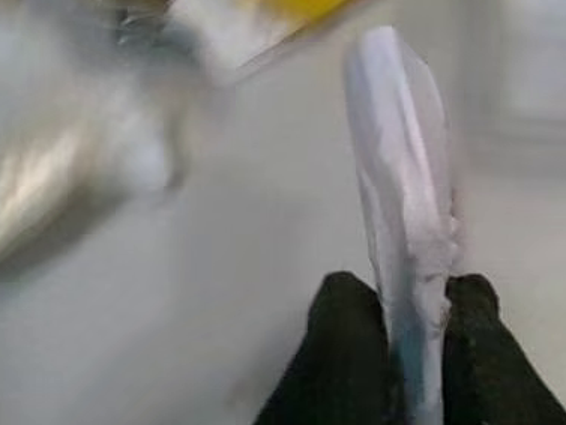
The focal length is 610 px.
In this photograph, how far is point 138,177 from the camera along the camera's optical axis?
0.173 meters

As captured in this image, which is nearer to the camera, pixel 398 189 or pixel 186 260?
pixel 398 189

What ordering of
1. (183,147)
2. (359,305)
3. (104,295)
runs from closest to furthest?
1. (359,305)
2. (104,295)
3. (183,147)

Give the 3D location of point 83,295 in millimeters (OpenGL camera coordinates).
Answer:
(-47, -20, -150)

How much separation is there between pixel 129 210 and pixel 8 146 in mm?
47

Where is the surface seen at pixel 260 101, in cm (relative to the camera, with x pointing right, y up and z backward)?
(-0.7, 3.4, -19.4)

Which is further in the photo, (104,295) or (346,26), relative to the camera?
(346,26)

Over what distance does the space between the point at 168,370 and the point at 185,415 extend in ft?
0.038

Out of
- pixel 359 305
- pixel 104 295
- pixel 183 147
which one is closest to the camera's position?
pixel 359 305

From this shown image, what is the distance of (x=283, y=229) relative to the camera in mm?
157

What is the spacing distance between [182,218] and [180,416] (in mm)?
55

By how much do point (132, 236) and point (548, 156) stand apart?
109 mm

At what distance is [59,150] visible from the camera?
0.183 meters

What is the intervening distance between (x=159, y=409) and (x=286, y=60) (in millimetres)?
123

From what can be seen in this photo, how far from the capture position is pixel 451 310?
0.073 meters

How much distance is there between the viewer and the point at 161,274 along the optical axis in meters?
0.152

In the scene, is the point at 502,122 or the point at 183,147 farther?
the point at 183,147

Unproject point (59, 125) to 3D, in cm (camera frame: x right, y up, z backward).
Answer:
(-6.5, 2.5, -19.2)

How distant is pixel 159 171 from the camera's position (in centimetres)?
17.5

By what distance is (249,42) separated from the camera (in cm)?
18.7

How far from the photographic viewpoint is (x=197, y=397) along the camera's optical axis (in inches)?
5.05

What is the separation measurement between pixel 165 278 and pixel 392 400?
97mm

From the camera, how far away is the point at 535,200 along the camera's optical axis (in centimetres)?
15.4
